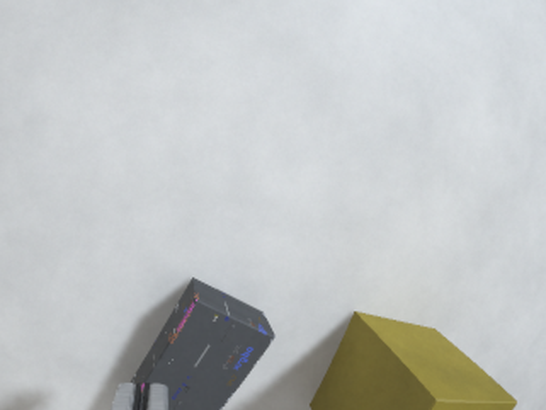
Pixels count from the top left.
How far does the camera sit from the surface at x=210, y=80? 17.3 cm
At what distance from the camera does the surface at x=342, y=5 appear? 18.4 cm
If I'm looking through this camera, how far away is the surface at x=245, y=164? 18.3 cm
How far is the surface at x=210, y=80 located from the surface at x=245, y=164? 4.4 cm
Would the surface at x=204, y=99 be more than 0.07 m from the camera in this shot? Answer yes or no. yes
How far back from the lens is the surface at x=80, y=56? 15.4 cm
